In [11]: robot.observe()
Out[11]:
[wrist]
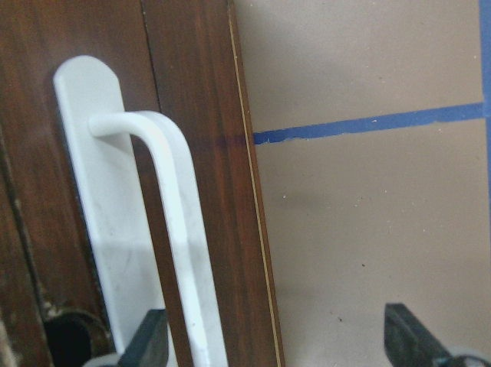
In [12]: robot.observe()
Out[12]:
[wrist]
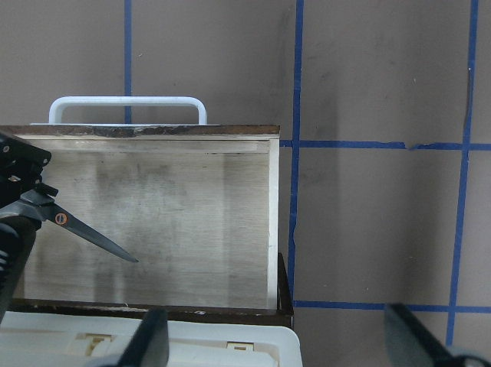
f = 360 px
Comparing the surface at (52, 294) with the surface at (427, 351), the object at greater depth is the surface at (52, 294).
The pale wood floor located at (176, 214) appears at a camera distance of 41 cm.
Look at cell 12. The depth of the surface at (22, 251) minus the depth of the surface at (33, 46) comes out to -26 cm.
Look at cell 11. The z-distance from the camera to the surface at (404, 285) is 26 cm.
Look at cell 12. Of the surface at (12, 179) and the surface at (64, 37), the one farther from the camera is the surface at (64, 37).
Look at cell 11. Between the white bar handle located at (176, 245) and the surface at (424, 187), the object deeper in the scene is the surface at (424, 187).
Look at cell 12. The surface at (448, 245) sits 51 cm from the camera.
